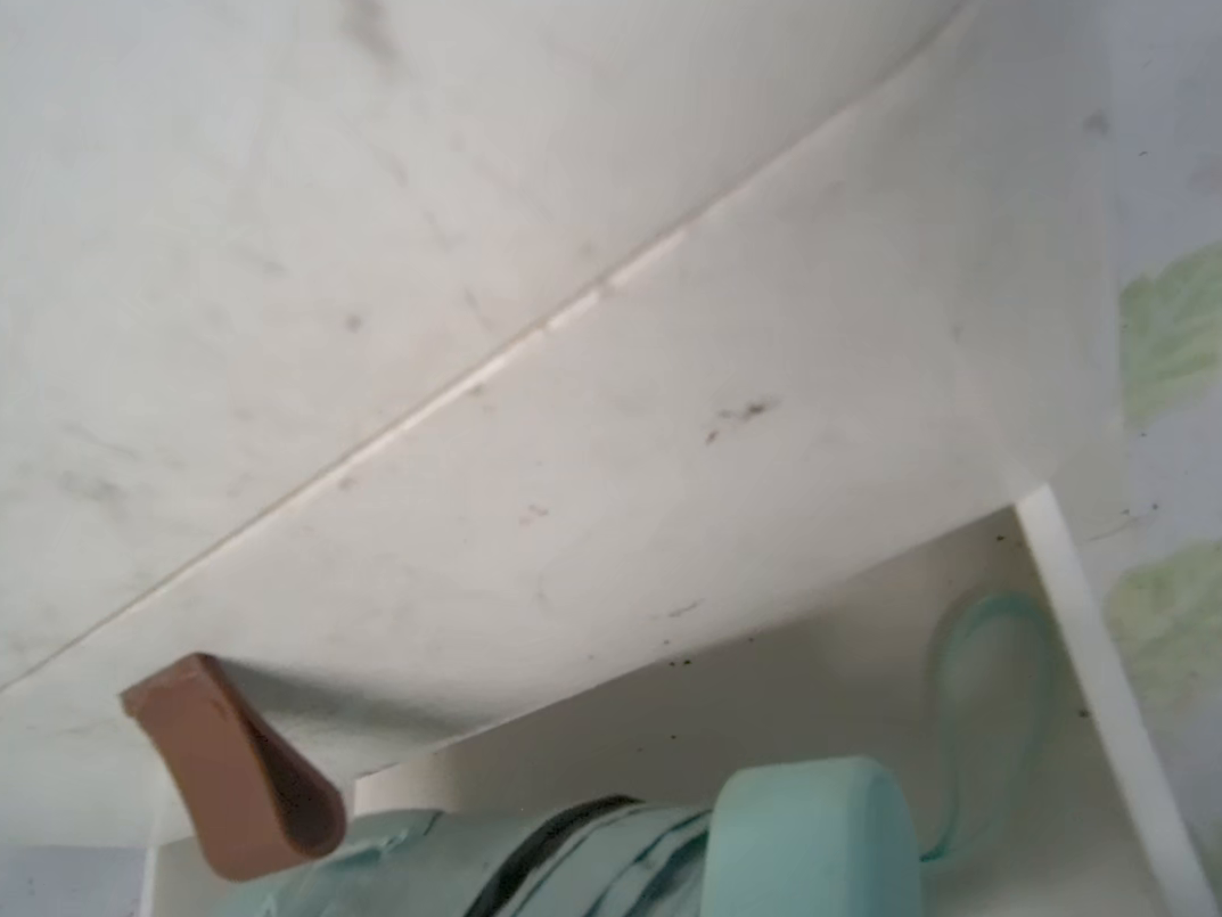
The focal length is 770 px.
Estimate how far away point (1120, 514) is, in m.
0.179
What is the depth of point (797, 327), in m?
0.073
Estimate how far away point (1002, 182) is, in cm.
6.5
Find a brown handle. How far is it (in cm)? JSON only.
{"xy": [267, 811], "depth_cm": 11.2}
